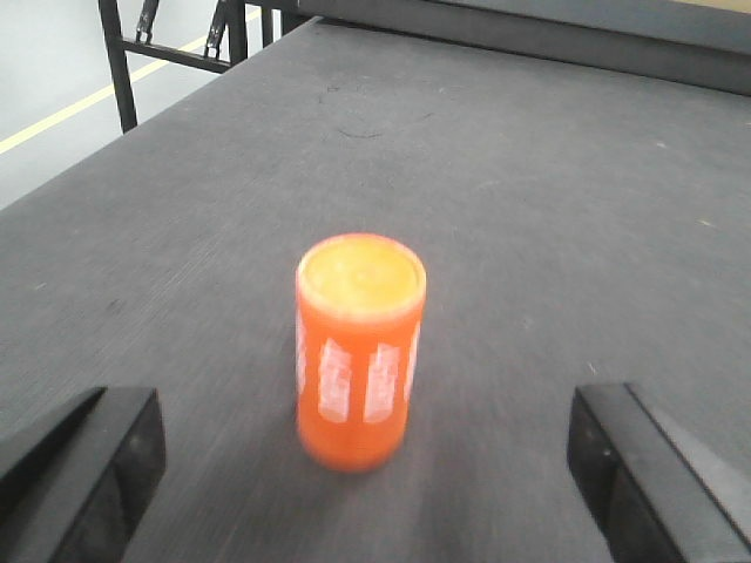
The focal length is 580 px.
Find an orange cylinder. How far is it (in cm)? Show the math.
Location: (360, 282)
Opposite edges: (297, 352), (415, 352)
Apparent size = 415 - 297 = 118 px
Physical size ≈ 5.0 cm
Distance = focal length · physical size / apparent size = 580 · 5.0 / 118 = 24.6 cm
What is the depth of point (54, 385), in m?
0.234
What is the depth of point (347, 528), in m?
0.197
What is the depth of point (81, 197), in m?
0.329
